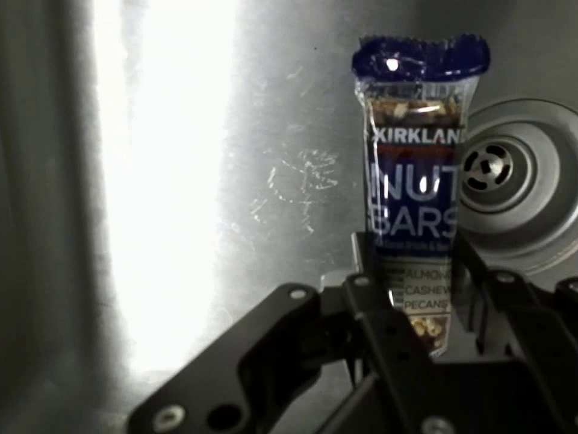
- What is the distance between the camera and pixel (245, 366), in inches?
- About 3.8 inches from the camera.
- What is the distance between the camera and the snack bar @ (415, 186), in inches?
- About 5.6 inches from the camera.
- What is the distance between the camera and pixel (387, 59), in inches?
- About 5.2 inches from the camera.
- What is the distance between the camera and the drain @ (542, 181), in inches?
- About 10.7 inches from the camera.
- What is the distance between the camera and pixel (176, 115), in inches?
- About 9.9 inches from the camera.
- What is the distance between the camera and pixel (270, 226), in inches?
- About 10.9 inches from the camera.
